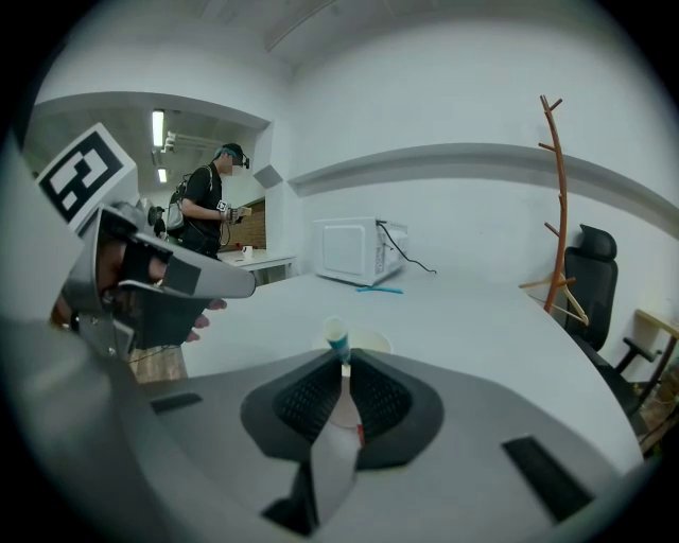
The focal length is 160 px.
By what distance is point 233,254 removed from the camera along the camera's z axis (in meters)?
1.46

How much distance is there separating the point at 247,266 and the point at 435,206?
1.32 m

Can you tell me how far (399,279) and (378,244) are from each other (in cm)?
24.5

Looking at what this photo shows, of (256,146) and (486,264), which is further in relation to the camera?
(256,146)

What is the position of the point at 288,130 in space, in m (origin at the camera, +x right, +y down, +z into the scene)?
(-0.564, -1.416, 1.288)

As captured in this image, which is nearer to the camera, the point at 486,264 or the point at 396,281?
the point at 396,281

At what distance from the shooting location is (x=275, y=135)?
3.973ft

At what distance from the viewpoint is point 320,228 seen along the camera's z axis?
0.65 m

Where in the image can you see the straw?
(337, 343)

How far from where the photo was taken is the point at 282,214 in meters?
1.48

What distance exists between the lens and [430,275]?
2.651ft

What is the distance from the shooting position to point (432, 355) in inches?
9.67

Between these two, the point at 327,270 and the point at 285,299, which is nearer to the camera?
the point at 285,299

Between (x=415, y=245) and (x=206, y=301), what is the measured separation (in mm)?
1085

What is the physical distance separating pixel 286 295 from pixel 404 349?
39.1cm

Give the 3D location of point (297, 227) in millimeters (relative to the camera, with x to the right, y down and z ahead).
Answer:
(-474, -437, 1599)

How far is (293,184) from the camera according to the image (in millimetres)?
1478

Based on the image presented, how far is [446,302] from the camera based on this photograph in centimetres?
46.0
